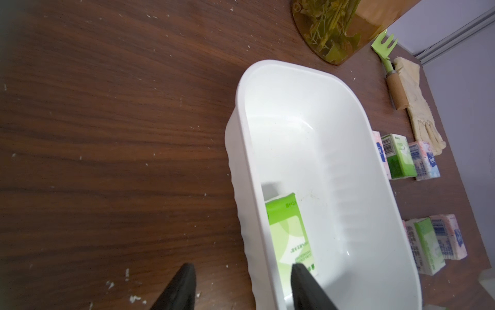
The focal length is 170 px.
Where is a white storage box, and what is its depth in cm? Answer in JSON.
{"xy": [301, 146], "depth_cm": 23.1}
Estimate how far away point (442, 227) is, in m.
0.336
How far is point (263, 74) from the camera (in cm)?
16.1
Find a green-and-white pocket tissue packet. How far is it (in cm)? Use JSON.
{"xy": [289, 237], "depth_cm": 15.5}
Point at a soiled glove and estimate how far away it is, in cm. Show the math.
Location: (425, 130)
Endpoints: (401, 57), (435, 155)
Size in pixels = sqrt((435 - 401)^2 + (155 - 57)^2) = 104 px
True size: about 24.8 cm
Depth = focal length * true size / size in pixels = 170 * 24.8 / 104 = 40.5 cm
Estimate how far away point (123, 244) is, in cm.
12.8
